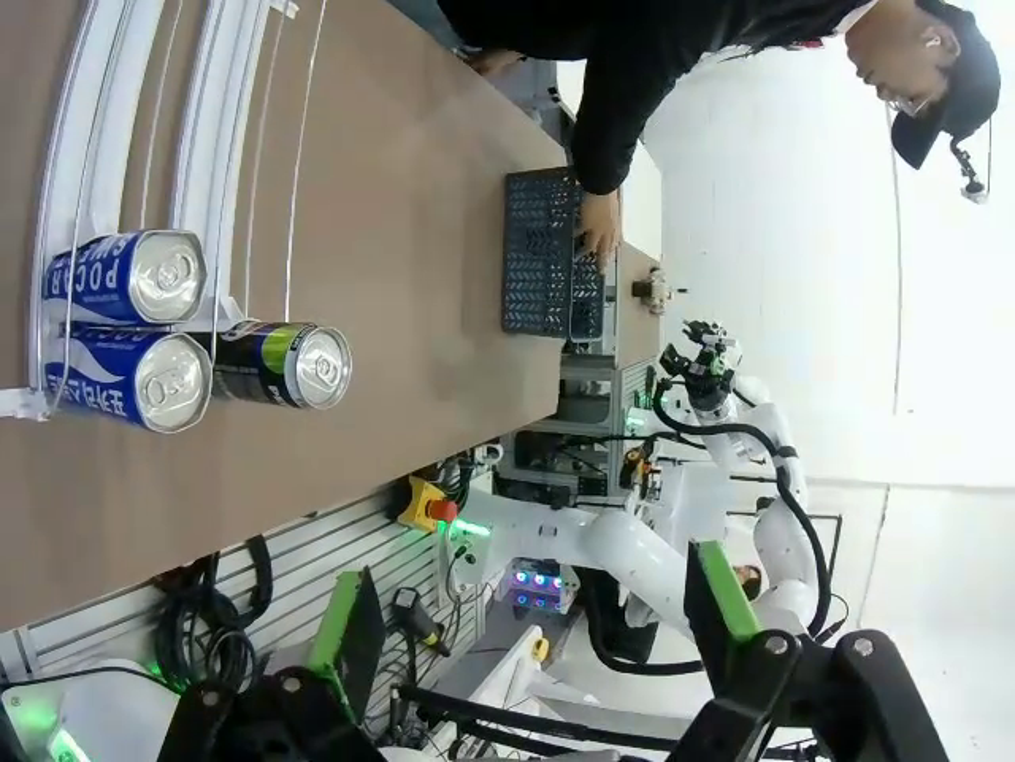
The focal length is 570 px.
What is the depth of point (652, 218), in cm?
325.0
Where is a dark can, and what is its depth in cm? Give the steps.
Position in the image: (276, 364)
Endpoints: (279, 404), (285, 323)
Span in pixels = √((285 − 279)² + (404 − 323)²) = 81 px
True span ≈ 5.3 cm
Depth = focal length × true span ÷ span in pixels = 570 × 5.3 ÷ 81 = 37.3 cm
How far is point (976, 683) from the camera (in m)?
3.131
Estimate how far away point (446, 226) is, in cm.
77.7
